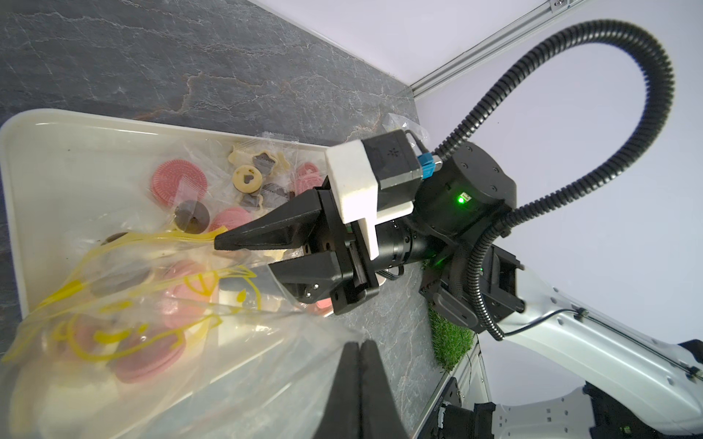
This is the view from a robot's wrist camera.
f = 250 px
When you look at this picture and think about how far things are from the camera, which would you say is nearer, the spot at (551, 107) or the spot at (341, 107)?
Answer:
Closer: the spot at (341, 107)
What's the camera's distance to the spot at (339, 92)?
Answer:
18.6 inches, roughly.
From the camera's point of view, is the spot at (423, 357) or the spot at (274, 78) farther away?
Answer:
The farther one is the spot at (423, 357).
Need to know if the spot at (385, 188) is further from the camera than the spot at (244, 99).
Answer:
no
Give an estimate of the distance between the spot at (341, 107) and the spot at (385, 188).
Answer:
Roughly 15.2 inches in a straight line.
